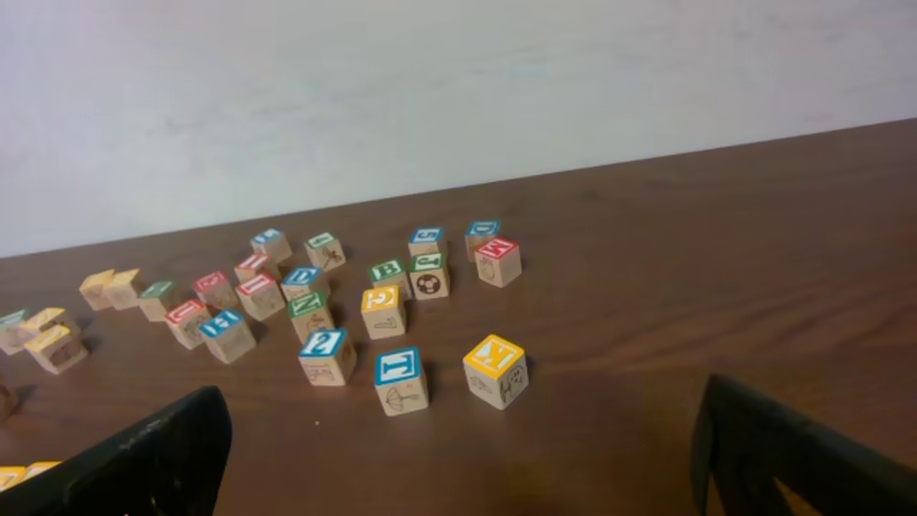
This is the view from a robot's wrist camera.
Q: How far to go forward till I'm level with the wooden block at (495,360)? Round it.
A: approximately 17 cm
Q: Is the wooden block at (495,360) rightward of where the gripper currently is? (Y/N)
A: Y
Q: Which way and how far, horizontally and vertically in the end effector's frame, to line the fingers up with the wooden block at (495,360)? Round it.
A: right 2 cm, down 11 cm
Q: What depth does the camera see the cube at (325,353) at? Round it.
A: approximately 33 cm
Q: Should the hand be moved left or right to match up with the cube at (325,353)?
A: left
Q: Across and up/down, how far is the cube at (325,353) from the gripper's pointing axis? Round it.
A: left 9 cm, down 13 cm
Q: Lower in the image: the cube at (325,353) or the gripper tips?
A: the gripper tips
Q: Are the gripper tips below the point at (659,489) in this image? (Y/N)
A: N
